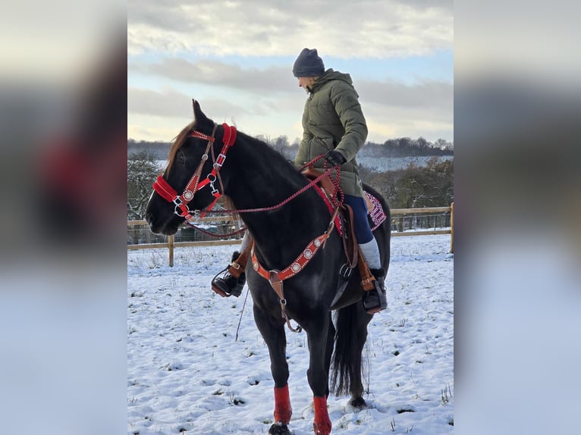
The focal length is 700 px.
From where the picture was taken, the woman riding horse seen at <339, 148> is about 356 cm away.
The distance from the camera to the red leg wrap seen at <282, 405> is 385 cm.
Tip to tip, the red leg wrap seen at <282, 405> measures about 20 cm.
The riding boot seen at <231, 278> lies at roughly 392 cm from the camera.
